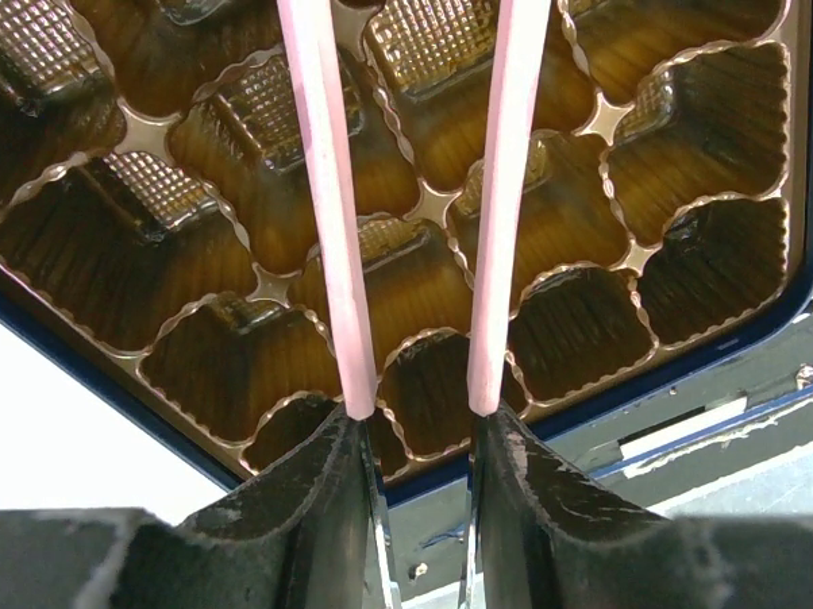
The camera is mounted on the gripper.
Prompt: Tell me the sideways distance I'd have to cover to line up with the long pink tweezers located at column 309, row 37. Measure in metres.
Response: 0.015 m left or so.

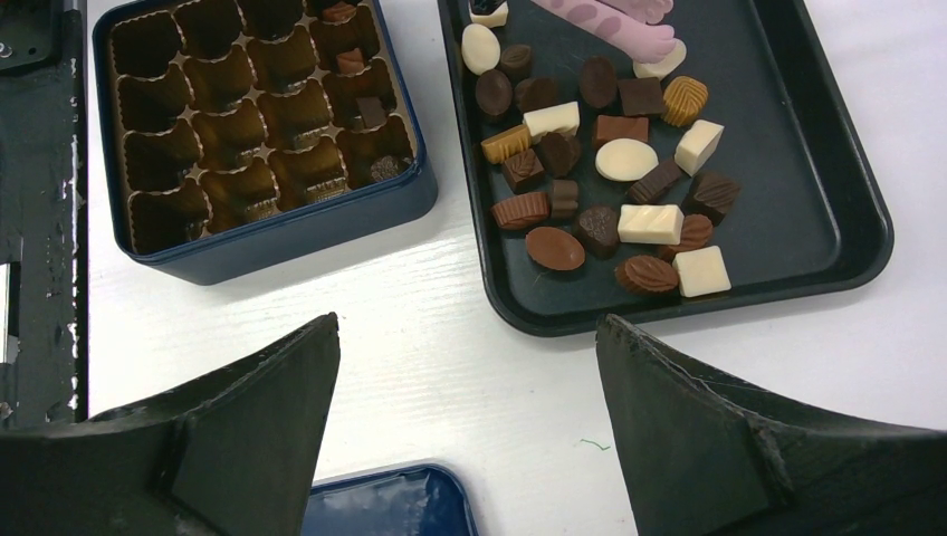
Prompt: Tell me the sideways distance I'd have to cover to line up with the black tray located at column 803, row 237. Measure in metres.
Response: 0.213 m right or so.

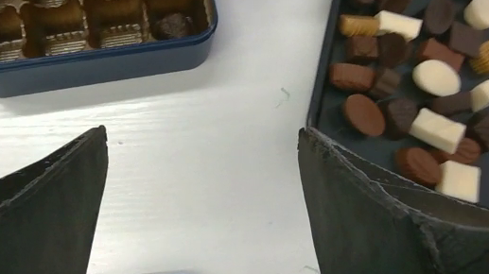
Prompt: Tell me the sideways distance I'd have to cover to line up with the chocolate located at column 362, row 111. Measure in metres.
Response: 0.124 m right or so.

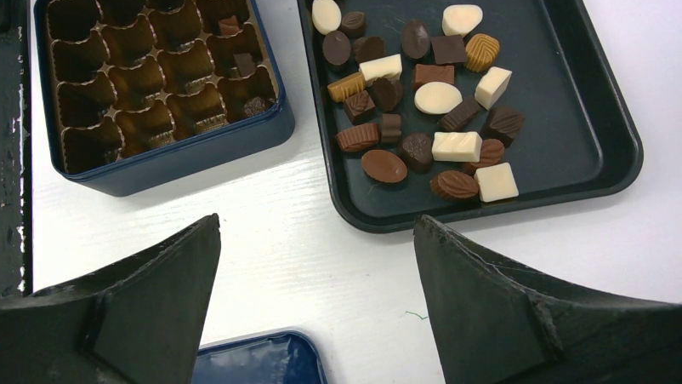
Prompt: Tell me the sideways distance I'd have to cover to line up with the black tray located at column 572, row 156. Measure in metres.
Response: 0.212 m right or so.

